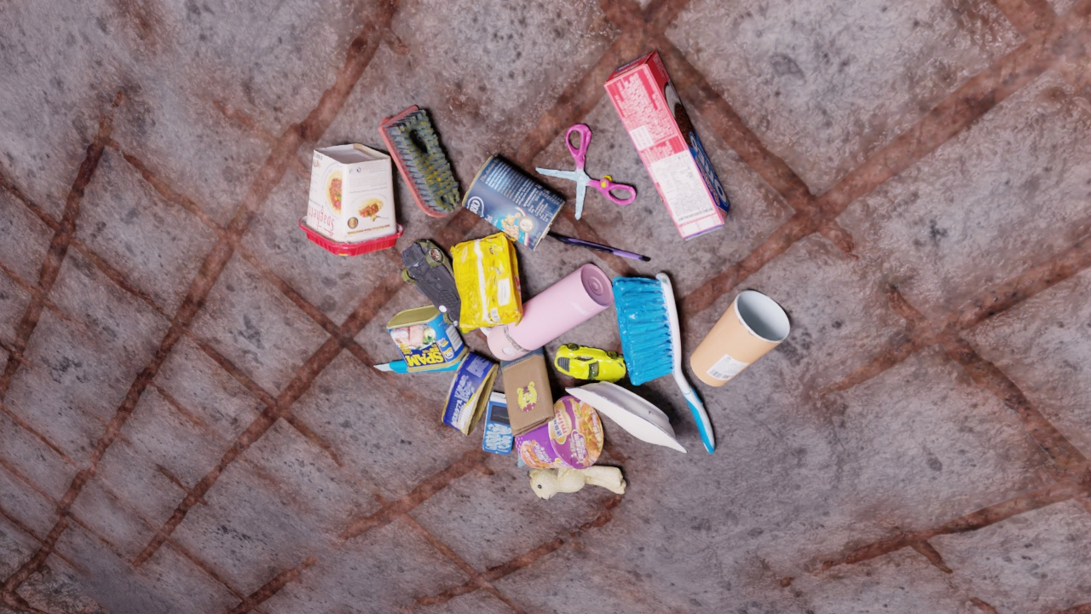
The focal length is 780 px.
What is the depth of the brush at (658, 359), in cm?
106.3
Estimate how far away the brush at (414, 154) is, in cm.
102.0
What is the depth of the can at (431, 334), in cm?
119.2
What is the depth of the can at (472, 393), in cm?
121.6
